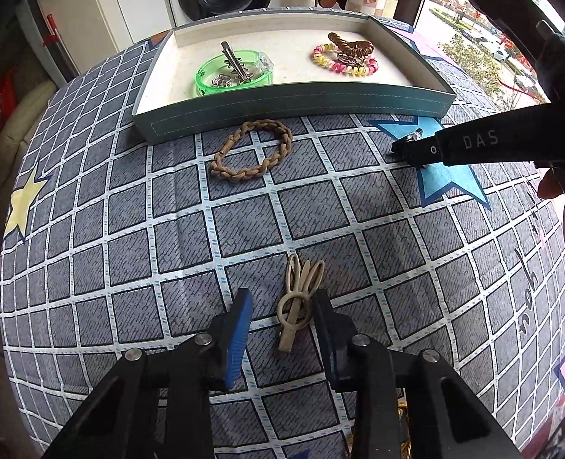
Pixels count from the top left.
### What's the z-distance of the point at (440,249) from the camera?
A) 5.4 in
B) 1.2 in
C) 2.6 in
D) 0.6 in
A

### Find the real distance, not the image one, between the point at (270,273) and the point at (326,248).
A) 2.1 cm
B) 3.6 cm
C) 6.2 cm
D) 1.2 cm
B

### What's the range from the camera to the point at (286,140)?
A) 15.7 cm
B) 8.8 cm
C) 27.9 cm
A

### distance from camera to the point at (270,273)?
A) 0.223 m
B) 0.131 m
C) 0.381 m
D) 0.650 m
B

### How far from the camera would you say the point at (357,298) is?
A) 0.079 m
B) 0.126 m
B

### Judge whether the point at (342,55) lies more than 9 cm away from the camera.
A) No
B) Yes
B

